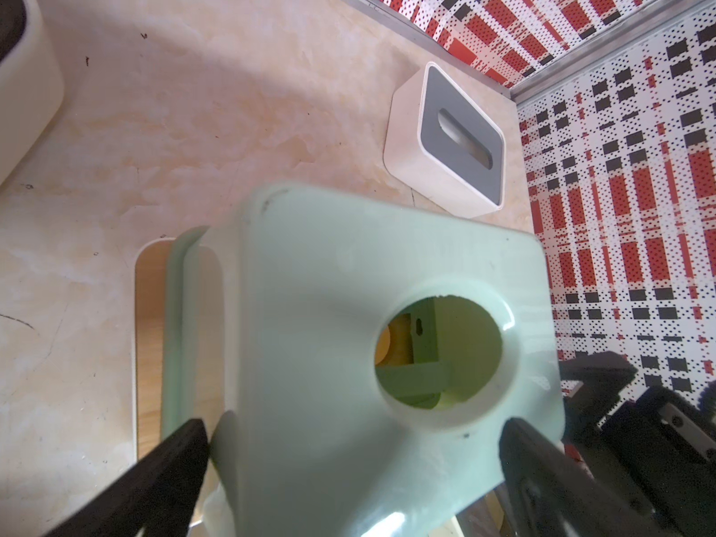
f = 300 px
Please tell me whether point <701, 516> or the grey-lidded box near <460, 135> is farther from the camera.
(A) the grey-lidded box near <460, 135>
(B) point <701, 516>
A
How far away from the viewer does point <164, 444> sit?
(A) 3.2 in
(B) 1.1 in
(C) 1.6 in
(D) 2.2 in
A
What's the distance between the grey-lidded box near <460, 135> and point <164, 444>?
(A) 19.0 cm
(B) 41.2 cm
B
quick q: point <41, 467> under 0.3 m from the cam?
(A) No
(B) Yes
B
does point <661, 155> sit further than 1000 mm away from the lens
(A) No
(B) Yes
A
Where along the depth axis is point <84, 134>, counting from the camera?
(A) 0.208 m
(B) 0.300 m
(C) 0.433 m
A
